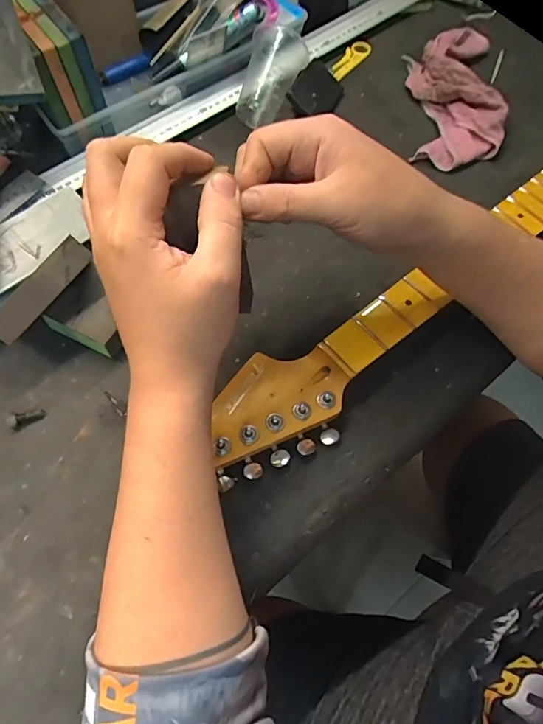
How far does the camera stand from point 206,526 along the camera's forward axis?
29.6cm

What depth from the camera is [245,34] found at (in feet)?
1.82

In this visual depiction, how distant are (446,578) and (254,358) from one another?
1.280 ft

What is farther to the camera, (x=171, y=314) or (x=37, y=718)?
(x=37, y=718)

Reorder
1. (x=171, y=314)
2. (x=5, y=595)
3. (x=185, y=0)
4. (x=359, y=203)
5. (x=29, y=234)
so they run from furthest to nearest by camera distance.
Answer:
(x=185, y=0)
(x=29, y=234)
(x=5, y=595)
(x=359, y=203)
(x=171, y=314)

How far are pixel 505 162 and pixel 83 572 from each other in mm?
628

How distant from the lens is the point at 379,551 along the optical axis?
1100 millimetres

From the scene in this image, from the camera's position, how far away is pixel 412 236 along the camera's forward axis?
317mm

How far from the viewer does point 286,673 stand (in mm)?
534

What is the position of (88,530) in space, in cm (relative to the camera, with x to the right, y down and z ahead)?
(-14.5, 13.4, 37.3)

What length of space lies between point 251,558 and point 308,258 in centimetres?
28.7

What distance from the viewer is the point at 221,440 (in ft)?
1.22

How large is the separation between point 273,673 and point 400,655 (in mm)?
147

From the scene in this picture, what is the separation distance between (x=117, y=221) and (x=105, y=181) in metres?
0.03

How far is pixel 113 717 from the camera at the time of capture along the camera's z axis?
258 millimetres

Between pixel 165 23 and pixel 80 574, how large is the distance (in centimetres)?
55.4

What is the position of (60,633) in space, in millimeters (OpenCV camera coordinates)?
(-155, 199, 343)

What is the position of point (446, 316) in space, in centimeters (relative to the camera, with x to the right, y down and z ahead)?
(15.9, -4.1, 42.4)

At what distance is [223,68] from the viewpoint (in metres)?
0.54

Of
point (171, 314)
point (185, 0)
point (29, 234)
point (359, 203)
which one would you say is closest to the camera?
point (171, 314)

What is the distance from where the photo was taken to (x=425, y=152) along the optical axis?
0.54 m

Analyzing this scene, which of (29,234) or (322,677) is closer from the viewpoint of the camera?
(29,234)

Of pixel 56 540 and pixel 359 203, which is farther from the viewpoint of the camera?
pixel 56 540
